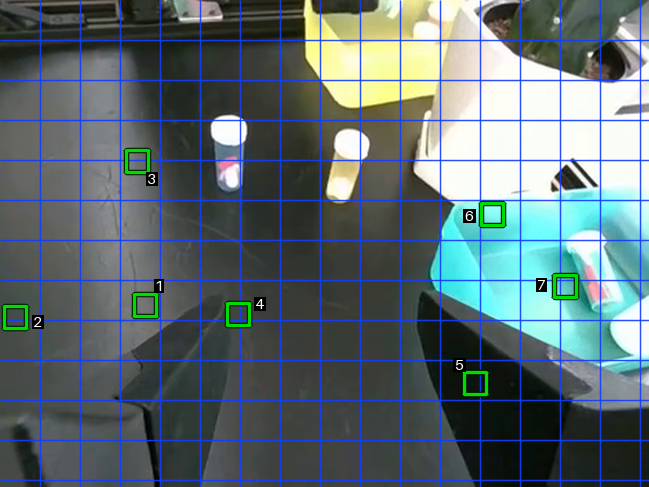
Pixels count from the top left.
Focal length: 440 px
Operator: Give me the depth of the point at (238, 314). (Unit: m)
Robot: 0.303 meters
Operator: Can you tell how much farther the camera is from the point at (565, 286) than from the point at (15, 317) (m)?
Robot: 0.090 meters
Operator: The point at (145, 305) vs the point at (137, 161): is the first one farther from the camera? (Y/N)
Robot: N
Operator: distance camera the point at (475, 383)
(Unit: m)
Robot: 0.084 meters
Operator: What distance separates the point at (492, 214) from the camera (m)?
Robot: 0.326 meters
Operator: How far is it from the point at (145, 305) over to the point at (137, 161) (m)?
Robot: 0.139 meters
